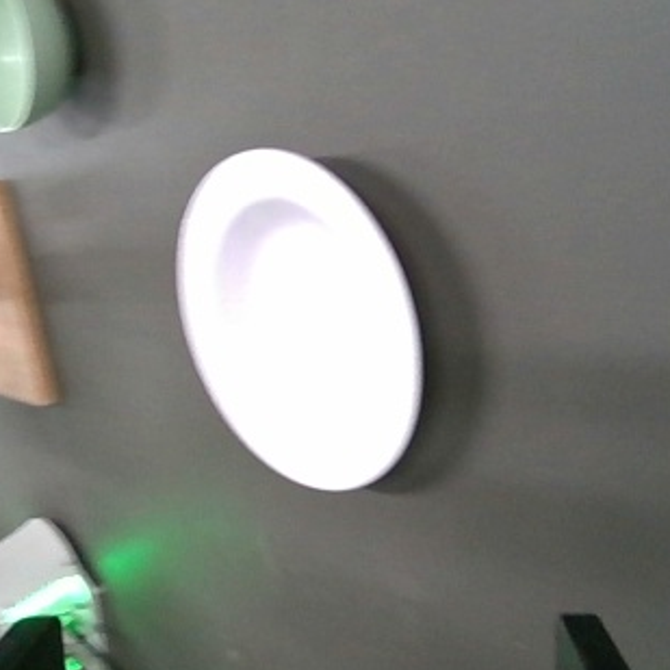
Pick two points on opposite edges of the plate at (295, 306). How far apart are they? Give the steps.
Actual size: about 21.4 cm
Edge pixels: (243, 152), (355, 486)
Size in the image = sqrt((355 - 243)^2 + (486 - 152)^2) = 352 px
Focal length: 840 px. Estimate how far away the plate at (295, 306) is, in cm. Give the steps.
Depth = focal length * actual size / size in the image = 840 * 21.4 / 352 = 51.1 cm
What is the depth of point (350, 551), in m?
0.600
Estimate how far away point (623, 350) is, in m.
0.402
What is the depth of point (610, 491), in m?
0.430
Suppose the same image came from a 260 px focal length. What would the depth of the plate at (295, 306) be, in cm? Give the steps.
Depth = focal length * actual size / size in the image = 260 * 21.4 / 352 = 15.8 cm
